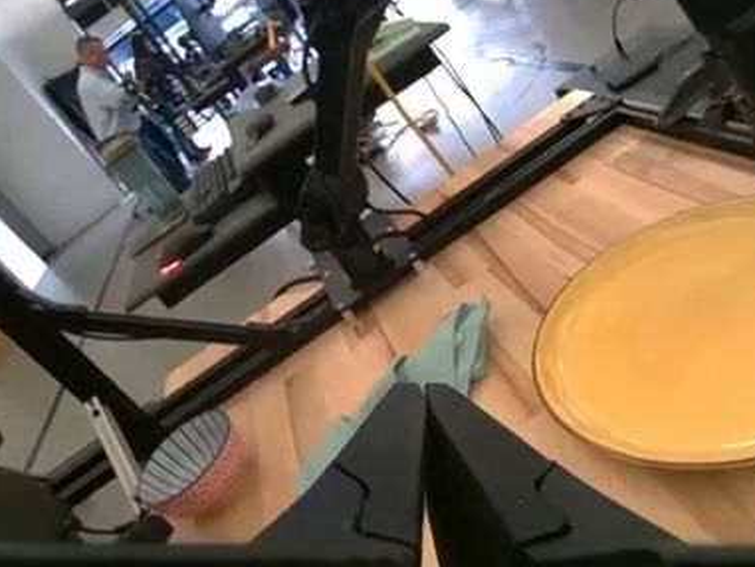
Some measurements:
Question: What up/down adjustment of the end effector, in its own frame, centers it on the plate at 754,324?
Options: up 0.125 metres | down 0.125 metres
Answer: down 0.125 metres

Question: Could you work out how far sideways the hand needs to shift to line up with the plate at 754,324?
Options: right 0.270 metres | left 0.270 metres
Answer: right 0.270 metres

